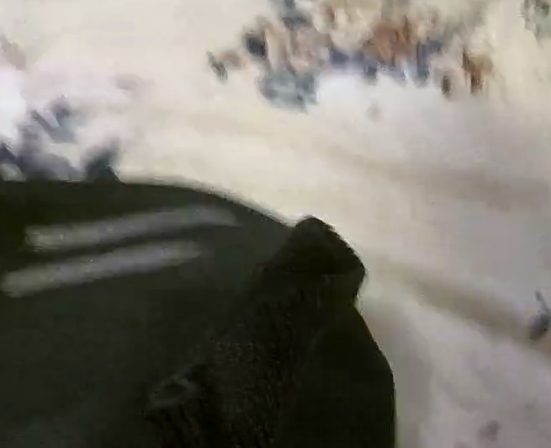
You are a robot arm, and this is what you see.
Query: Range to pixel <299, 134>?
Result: It's 288mm away.
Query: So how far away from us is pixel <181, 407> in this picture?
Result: I'd say 93mm.
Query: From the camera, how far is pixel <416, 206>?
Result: 272mm from the camera.
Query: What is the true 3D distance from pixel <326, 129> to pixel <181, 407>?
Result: approx 226mm
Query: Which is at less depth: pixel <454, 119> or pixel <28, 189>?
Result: Pixel <28, 189> is closest.
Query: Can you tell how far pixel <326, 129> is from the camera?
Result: It's 295mm away.
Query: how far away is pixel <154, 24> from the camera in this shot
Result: It's about 332mm away.
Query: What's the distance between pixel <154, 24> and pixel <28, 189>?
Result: It's about 158mm.
